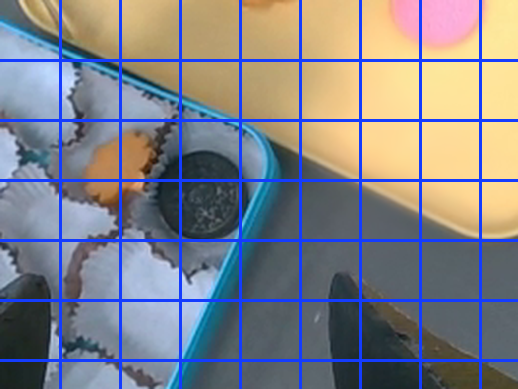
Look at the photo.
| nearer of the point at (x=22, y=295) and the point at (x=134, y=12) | the point at (x=22, y=295) |
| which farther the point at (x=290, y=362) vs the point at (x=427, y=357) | the point at (x=290, y=362) |
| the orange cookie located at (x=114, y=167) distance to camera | 38 centimetres |
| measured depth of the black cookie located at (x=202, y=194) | 38 centimetres |
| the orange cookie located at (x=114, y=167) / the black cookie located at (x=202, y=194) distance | 5 centimetres |
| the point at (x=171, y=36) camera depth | 40 centimetres |
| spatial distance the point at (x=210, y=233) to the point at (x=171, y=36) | 11 centimetres |
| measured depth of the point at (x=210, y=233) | 38 centimetres |
